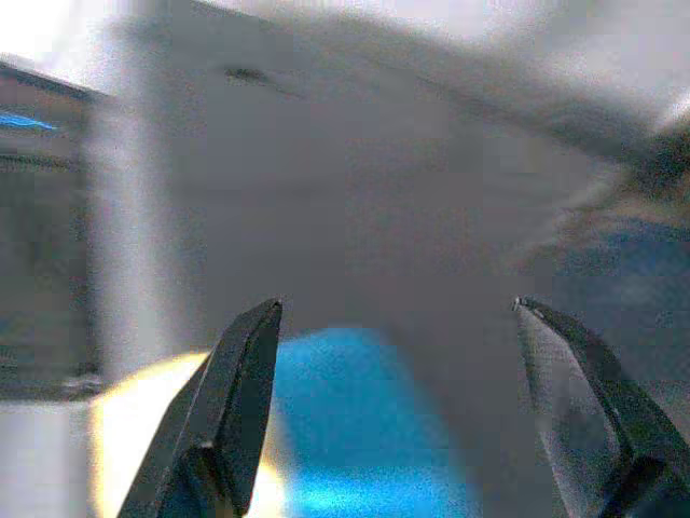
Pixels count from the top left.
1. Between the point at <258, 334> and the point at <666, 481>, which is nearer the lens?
point at <666, 481>
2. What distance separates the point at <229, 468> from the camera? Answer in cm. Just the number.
7.1
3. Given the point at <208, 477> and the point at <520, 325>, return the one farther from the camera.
point at <520, 325>
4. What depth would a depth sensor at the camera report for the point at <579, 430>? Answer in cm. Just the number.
7.8
